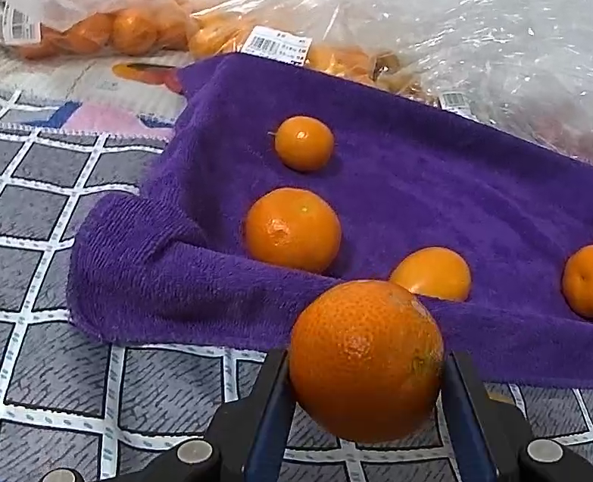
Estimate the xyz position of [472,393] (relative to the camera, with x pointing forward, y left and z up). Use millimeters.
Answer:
(90, -36, -33)

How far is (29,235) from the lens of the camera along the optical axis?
7.08 inches

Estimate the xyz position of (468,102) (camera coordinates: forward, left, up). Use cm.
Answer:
(35.4, -13.9, 11.5)

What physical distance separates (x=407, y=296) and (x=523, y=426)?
4.2 cm

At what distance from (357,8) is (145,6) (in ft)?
0.587

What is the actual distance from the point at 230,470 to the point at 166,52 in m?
0.371

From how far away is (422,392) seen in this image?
0.100 meters

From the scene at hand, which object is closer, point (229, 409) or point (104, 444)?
point (229, 409)

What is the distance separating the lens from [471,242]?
10.27 inches

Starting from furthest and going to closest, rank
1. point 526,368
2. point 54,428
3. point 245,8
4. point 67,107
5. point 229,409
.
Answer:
point 245,8 → point 67,107 → point 526,368 → point 54,428 → point 229,409

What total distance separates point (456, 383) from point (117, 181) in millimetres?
179

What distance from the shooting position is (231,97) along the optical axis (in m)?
0.262

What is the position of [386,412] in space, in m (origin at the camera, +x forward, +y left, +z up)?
(0.098, -0.019, -0.039)

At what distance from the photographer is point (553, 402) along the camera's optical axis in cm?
18.4

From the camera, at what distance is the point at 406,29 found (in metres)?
0.364

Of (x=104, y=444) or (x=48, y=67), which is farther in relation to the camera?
(x=48, y=67)

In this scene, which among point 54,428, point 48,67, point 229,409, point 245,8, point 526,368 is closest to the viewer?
point 229,409

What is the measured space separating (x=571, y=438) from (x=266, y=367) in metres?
0.157

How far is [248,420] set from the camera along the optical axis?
0.087m

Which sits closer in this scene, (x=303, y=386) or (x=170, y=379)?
(x=303, y=386)

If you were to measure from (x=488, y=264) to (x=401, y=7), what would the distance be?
0.241m

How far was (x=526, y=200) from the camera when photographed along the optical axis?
33.1 cm

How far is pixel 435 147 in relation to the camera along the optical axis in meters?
0.332
